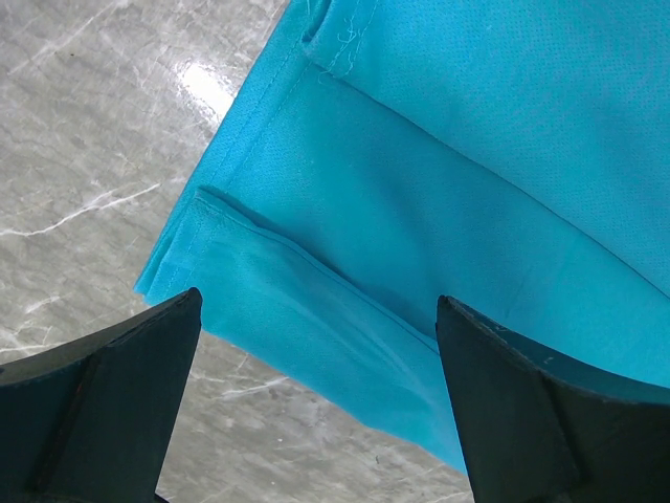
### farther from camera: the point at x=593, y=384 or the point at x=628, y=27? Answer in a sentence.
It would be the point at x=628, y=27.

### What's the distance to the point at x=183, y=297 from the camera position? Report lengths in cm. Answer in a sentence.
It's 13.7 cm away.

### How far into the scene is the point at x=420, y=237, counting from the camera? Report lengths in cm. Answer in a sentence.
The point at x=420, y=237 sits about 19.4 cm away.

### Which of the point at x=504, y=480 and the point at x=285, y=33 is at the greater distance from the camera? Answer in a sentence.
The point at x=285, y=33 is further.

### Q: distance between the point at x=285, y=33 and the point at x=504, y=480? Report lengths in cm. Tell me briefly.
16.3 cm or so.

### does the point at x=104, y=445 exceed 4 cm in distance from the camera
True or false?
true

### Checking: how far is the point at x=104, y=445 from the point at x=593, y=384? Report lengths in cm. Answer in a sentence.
The distance is about 9.9 cm.

